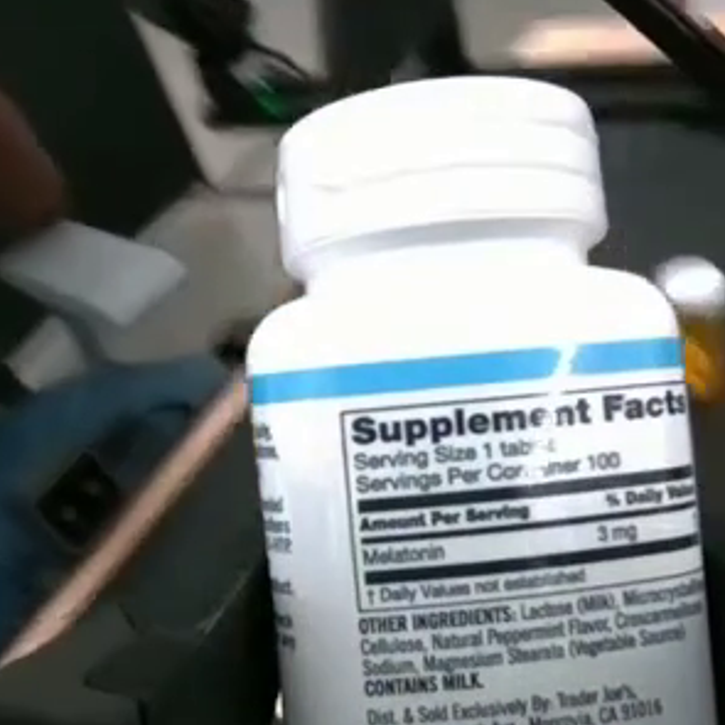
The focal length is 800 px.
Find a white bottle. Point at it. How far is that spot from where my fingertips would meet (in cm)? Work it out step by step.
Where the fingertips would meet: at (470, 531), depth ≈ 10.9 cm
White bottle: at (470, 391), depth ≈ 8.0 cm
Ahead = object depth − fingertip depth = 8.0 − 10.9 = -2.9 cm
Right of the fingertips ≈ -0.3 cm
Down from the fingertips ≈ -1.9 cm
Total distance = √(ahead² + right² + down²) = √((-2.9)² + (-0.3)² + (-1.9)²) = 3.5 cm
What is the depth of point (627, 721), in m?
0.08
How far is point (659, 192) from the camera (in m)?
0.50
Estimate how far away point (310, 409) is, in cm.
8.3
